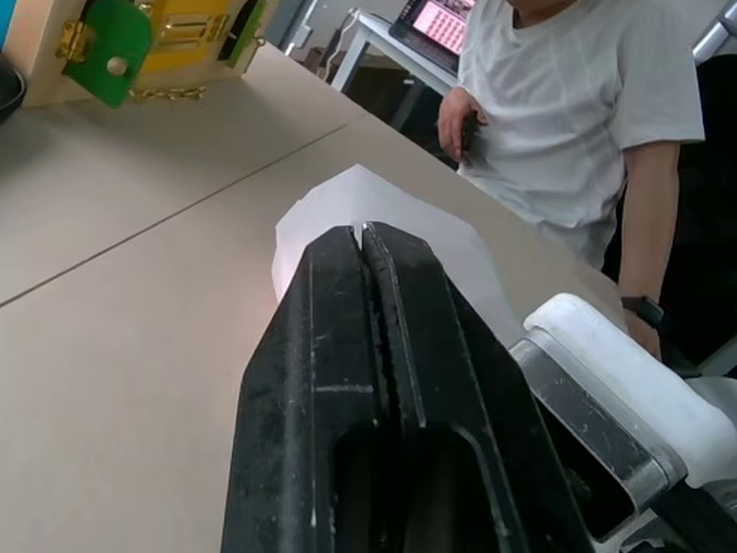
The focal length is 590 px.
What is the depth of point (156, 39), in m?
0.457
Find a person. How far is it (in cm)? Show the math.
Position in the image: (571, 87)
Endpoints: (458, 74), (702, 122)
Apparent span = sqrt((702 - 458)**2 + (122 - 74)**2) = 249 px
True span ~ 44.5 cm
Distance = focal length * true span / apparent span = 590 * 44.5 / 249 = 105.4 cm
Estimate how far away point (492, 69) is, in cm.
109.5
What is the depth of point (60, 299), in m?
0.287
